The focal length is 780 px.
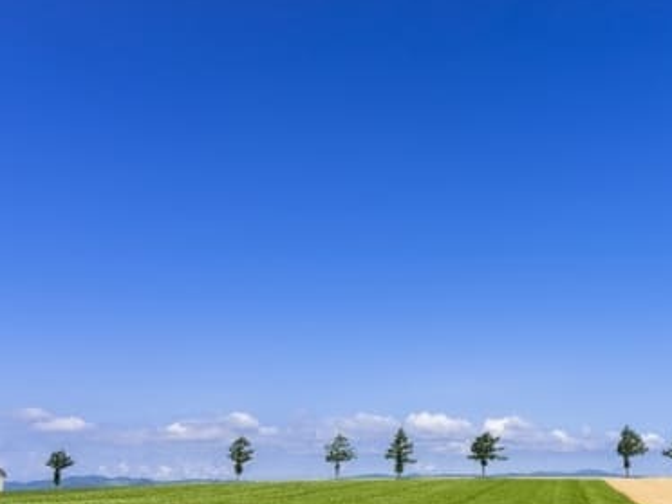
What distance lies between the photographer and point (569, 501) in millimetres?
74399

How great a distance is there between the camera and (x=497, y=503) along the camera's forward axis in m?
71.4

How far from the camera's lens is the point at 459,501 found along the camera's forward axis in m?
75.0

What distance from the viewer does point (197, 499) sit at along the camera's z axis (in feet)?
268
